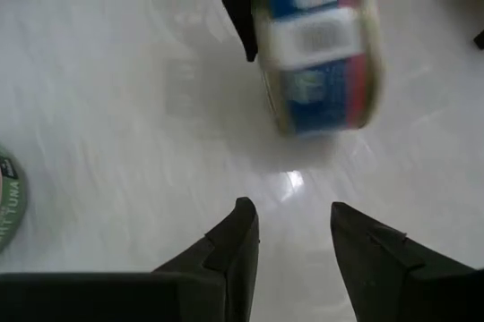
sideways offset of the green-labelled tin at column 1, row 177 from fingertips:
6.0 inches to the left
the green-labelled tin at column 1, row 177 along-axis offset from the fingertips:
1.7 inches
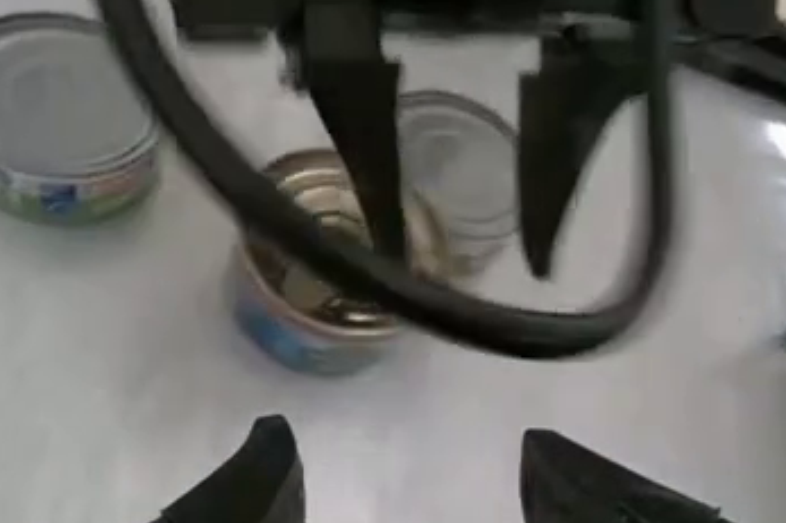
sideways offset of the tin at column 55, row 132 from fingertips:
4.9 inches to the left
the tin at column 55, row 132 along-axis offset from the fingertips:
7.5 inches
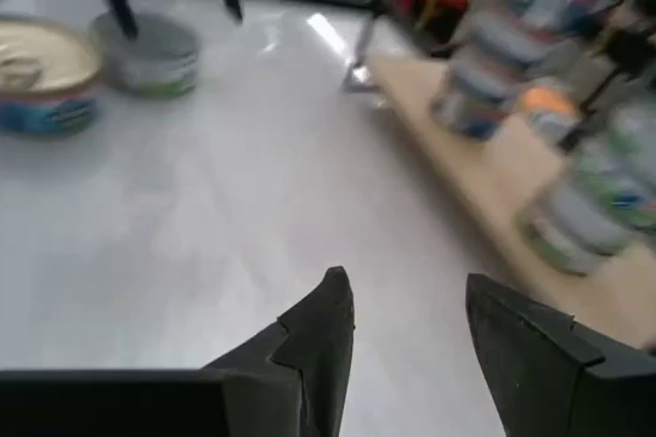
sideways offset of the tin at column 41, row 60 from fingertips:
9.6 inches to the left
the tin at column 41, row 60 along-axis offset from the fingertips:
7.7 inches
